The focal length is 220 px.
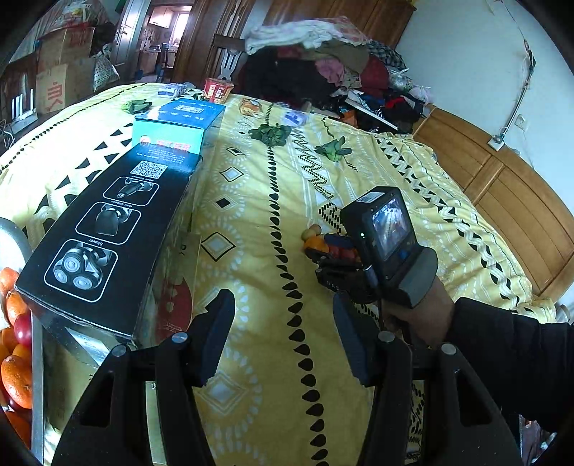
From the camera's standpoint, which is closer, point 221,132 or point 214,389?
point 214,389

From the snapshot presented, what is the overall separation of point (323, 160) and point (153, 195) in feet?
2.126

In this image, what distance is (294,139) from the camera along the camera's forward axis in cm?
77.5

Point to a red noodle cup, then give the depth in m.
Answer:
[217, 90], 0.749 m

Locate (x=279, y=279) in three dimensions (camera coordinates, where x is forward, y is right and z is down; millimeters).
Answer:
(276, -8, 50)

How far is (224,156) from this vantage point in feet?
1.501

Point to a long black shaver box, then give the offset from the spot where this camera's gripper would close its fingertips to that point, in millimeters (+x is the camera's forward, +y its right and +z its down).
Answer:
(108,233), offset (-40, -95, -38)

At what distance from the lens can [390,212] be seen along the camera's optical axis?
19.2cm

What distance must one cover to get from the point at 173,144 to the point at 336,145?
0.672 m

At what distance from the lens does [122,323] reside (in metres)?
0.067

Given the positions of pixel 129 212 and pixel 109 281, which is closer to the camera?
pixel 109 281

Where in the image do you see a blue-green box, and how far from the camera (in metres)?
(176,129), 0.177 metres

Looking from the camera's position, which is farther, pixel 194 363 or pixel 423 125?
pixel 423 125

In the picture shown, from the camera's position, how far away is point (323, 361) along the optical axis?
0.217 metres

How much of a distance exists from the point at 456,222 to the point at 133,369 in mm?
866

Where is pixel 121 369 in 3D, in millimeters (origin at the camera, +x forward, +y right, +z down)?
(48, -55, 44)

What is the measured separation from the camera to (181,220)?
0.537 feet

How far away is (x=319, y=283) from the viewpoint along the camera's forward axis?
0.300m

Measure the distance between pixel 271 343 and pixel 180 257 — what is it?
0.438 ft

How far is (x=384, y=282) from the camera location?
0.198 m
